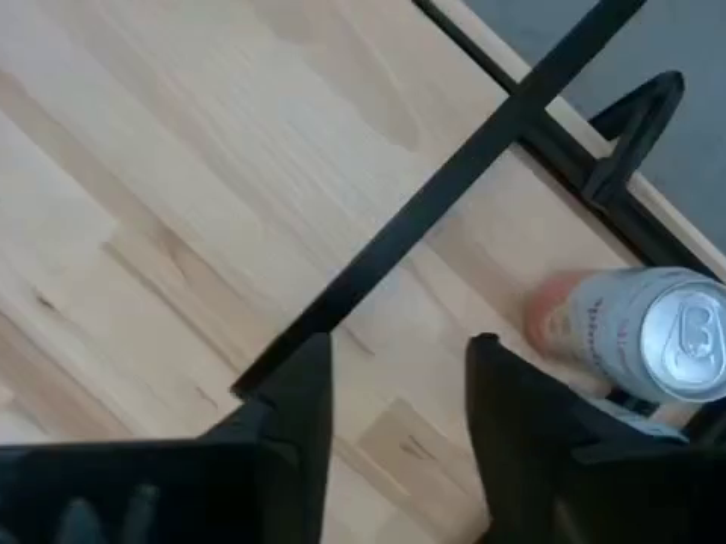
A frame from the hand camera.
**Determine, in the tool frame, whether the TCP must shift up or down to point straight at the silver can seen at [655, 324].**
Move the gripper down.

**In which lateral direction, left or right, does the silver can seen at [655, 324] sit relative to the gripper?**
Right, judging by the image.

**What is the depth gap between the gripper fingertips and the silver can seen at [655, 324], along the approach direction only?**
9.6 cm in the pointing direction.

